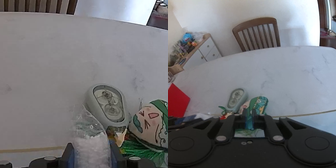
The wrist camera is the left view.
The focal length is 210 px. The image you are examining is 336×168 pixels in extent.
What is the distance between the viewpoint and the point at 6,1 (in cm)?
93.6

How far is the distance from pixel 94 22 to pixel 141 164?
386 mm

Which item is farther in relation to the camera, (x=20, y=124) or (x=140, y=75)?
(x=140, y=75)

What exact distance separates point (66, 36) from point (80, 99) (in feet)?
0.48

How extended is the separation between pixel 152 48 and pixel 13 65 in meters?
0.28

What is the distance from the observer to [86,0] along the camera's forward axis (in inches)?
44.86

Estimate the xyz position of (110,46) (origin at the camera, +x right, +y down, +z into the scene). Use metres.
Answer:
(0.048, -0.071, 0.393)

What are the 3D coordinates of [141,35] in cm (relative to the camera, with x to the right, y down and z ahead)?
(12.7, -11.0, 45.3)

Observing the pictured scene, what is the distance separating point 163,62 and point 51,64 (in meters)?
0.21

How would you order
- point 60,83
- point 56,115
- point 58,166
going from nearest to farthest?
point 58,166 → point 56,115 → point 60,83

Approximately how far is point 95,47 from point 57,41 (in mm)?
69

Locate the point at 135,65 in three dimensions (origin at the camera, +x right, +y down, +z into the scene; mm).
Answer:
(90, -34, 367)

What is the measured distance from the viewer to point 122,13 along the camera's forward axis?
49.40 inches

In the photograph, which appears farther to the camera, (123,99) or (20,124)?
(123,99)

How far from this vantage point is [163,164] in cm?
23.7

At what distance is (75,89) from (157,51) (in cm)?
21.8

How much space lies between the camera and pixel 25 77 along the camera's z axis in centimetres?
29.4

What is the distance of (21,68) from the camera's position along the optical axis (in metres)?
0.30

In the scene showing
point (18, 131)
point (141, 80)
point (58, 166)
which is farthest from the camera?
point (141, 80)

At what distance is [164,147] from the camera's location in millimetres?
217

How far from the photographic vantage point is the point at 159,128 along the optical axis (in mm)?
227

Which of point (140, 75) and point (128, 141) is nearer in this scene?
point (128, 141)

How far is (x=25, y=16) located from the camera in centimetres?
40.9
